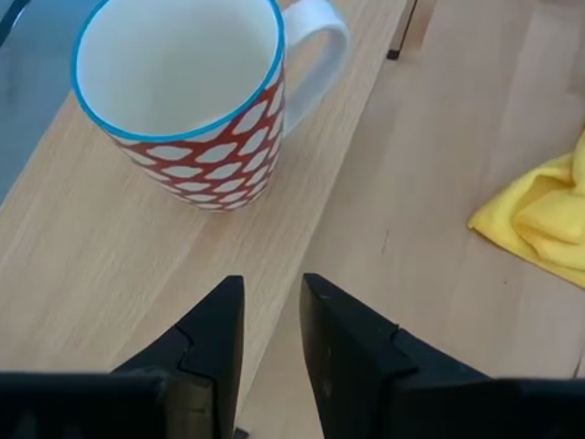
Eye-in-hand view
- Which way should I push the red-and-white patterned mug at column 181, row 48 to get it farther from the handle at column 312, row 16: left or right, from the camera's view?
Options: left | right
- left
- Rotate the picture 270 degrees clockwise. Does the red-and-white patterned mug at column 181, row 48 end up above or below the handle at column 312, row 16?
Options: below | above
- below
